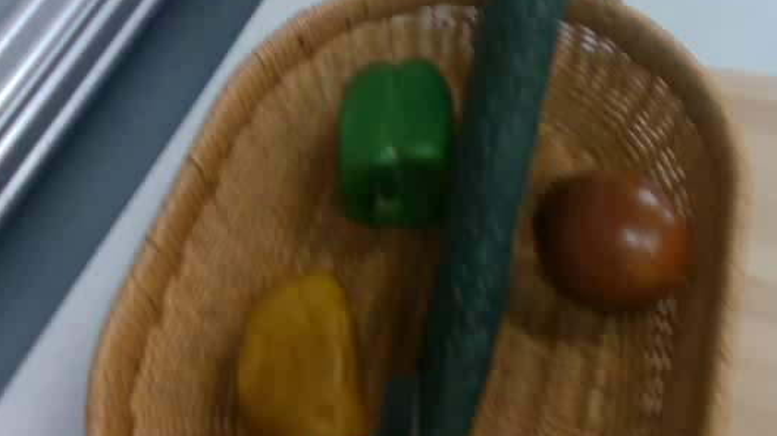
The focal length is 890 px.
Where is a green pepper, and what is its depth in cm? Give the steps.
Position in the image: (394, 138)
Endpoints: (396, 63), (396, 223)
Size in pixels = 223 − 63 = 160 px
Actual size ≈ 8.4 cm
Depth = focal length × actual size ÷ size in pixels = 890 × 8.4 ÷ 160 = 46.7 cm
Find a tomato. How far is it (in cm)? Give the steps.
Position in the image: (614, 238)
Endpoints: (538, 242), (689, 242)
Size in pixels = 689 − 538 = 151 px
Actual size ≈ 7.1 cm
Depth = focal length × actual size ÷ size in pixels = 890 × 7.1 ÷ 151 = 41.8 cm
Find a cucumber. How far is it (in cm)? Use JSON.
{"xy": [491, 182], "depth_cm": 40.8}
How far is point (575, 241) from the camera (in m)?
0.415
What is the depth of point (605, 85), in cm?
49.3
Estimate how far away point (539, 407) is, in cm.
43.1
